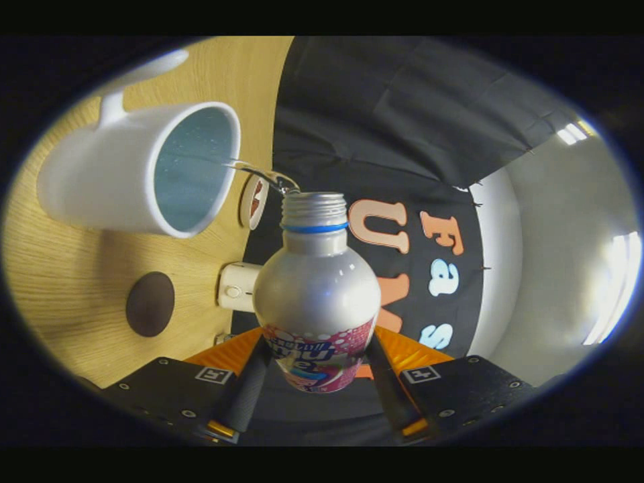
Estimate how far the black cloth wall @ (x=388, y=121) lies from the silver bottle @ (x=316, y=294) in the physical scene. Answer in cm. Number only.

89.7

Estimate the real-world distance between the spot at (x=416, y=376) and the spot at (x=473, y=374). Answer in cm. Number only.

2.8

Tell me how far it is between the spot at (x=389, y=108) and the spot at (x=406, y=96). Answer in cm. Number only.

9.3

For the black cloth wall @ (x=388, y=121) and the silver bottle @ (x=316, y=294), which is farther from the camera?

black cloth wall

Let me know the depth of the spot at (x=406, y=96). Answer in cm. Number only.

58.8

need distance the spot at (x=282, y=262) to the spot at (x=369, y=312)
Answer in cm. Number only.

4.8

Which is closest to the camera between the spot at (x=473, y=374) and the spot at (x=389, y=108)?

spot at (x=473, y=374)

